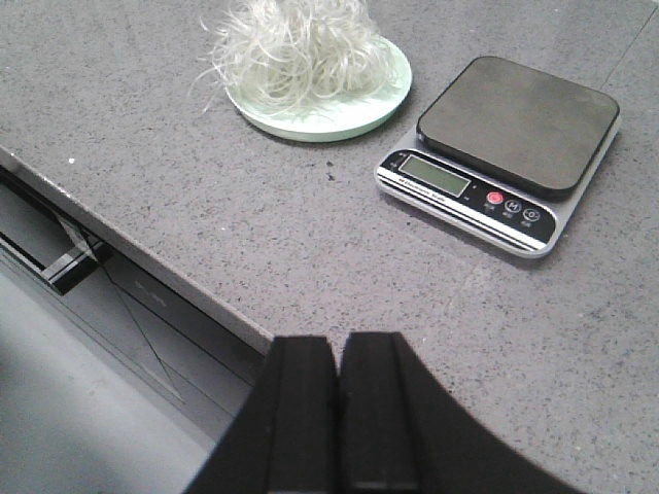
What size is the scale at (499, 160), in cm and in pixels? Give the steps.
Physical span: about 14.0 cm
Opposite edges: (428, 109), (585, 188)
Apparent span = sqrt((585 - 428)^2 + (188 - 109)^2) = 176 px
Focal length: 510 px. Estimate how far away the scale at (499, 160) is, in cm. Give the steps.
Depth = focal length * physical span / apparent span = 510 * 14.0 / 176 = 40.6 cm
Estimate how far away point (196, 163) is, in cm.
45.1
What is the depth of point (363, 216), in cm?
40.9
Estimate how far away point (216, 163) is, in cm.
45.0
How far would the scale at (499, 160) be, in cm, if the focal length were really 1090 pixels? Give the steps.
Depth = focal length * physical span / apparent span = 1090 * 14.0 / 176 = 86.7 cm
